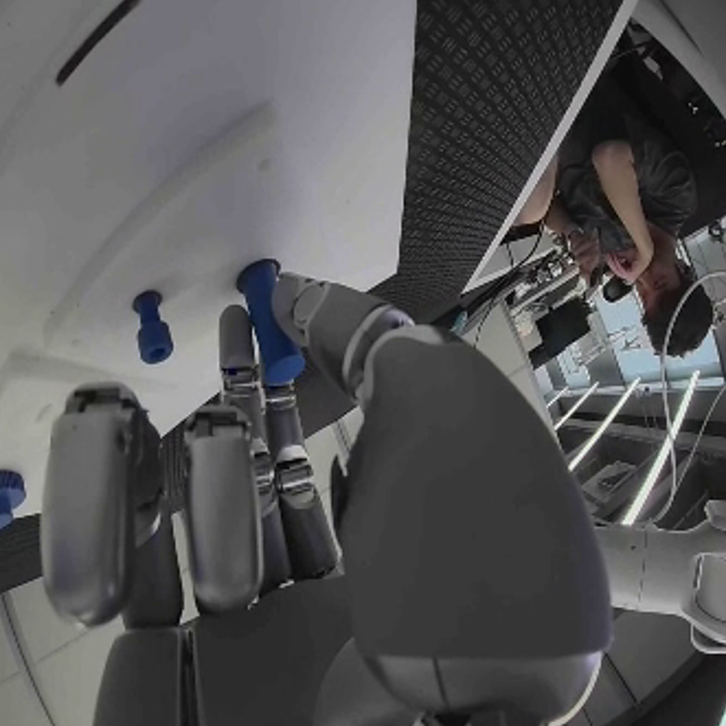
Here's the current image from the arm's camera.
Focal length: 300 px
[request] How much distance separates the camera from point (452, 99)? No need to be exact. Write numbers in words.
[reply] Eleven centimetres.
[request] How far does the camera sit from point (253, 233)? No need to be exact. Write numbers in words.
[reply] Eleven centimetres.
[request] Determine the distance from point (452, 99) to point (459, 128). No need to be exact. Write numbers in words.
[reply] Two centimetres.
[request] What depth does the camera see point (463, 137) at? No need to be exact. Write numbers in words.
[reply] Fourteen centimetres.
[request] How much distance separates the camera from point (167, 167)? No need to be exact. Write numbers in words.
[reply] Seven centimetres.
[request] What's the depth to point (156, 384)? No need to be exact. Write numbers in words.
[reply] Sixteen centimetres.
